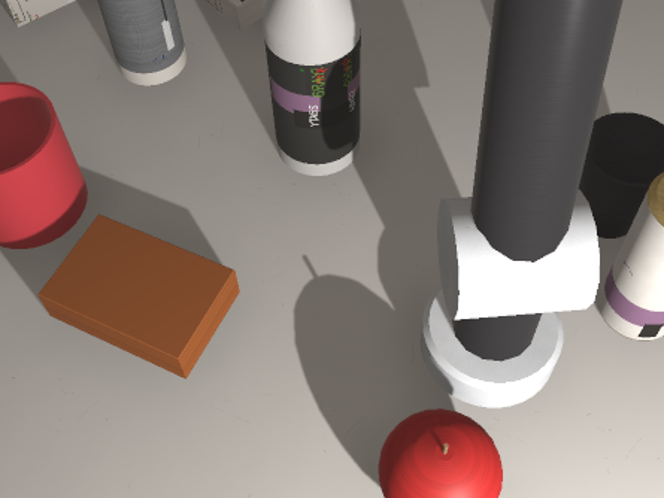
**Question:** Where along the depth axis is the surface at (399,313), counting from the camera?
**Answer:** 62.5 cm

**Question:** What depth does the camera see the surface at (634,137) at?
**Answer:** 63.3 cm

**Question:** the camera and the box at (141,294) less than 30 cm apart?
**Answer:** no

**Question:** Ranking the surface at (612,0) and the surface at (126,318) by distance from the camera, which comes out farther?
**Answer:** the surface at (126,318)

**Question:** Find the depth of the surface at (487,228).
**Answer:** 46.7 cm

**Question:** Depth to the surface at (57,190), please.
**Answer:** 63.5 cm

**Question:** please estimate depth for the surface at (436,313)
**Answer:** 58.5 cm

